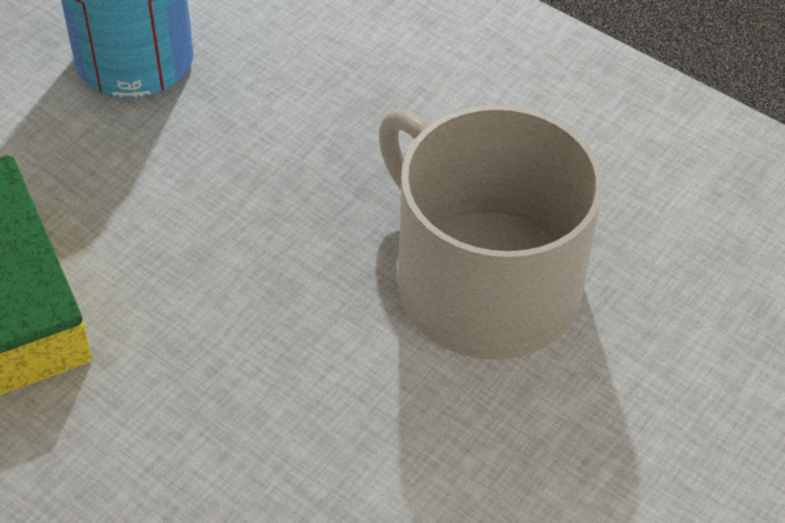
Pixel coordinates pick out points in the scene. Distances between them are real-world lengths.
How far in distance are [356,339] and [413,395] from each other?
0.041m

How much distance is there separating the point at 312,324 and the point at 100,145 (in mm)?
163

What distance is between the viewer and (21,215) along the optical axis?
0.695m

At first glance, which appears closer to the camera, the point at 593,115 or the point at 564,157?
the point at 564,157

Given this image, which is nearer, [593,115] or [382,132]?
[382,132]

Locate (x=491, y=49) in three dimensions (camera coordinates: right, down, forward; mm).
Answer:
(56, -120, 823)

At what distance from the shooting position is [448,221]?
740 millimetres

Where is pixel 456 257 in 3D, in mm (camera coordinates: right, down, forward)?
(28, -2, 640)

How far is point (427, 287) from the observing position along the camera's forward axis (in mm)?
672

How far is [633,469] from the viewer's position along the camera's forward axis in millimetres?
657

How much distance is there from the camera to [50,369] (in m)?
0.676

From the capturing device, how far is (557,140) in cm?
68.6

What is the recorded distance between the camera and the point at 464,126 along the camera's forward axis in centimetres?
69.0

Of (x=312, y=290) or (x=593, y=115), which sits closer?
(x=312, y=290)

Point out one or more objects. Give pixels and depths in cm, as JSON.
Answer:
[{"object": "mug", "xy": [496, 207], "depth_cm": 74.0}]

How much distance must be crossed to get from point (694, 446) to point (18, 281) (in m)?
0.318

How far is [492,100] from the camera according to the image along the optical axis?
0.799 meters

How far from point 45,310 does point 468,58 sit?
0.947 feet
